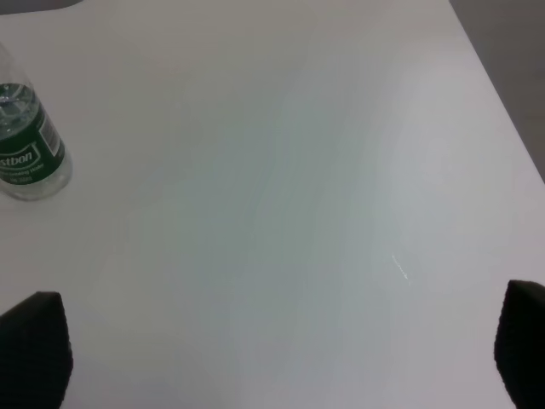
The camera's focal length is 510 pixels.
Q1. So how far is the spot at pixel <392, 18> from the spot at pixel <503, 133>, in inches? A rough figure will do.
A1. 8

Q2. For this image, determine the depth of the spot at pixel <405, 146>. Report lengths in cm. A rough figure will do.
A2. 47

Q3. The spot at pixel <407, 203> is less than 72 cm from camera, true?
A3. yes

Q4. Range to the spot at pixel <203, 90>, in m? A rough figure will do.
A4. 0.50

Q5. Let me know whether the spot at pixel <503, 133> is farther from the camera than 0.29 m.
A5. yes

